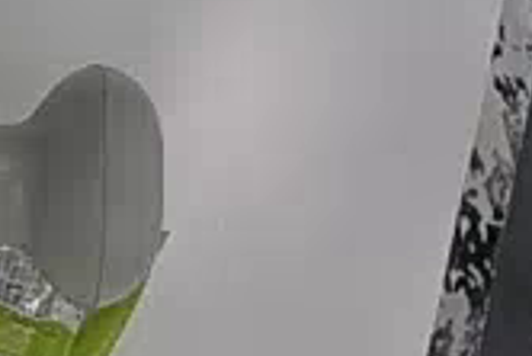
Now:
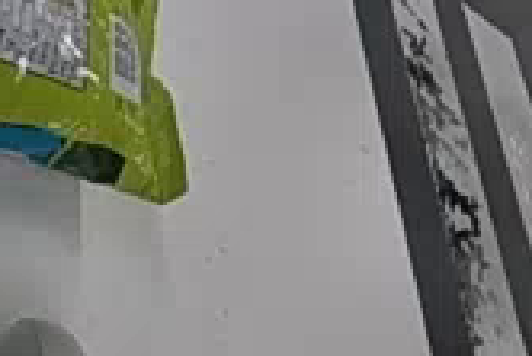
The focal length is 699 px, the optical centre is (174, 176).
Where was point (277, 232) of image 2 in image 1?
out of view
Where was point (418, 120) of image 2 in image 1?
out of view
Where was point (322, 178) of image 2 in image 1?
out of view
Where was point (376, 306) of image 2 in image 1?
out of view
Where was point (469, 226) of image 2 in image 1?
out of view
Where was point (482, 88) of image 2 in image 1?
out of view
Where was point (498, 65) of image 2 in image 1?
out of view
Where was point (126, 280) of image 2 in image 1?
out of view
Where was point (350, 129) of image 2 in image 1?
out of view
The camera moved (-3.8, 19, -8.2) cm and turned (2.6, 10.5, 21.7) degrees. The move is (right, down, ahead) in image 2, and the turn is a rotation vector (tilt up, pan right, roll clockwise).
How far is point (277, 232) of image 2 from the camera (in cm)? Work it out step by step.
In image 1: out of view, so can't triangulate
Depth ≈ 43.7 cm
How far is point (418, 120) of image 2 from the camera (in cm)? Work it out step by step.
In image 1: out of view, so can't triangulate
Depth ≈ 247.1 cm
